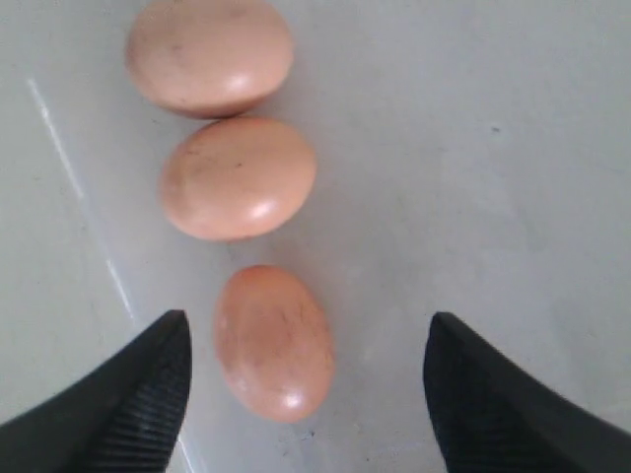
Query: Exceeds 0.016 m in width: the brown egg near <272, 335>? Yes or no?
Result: Yes.
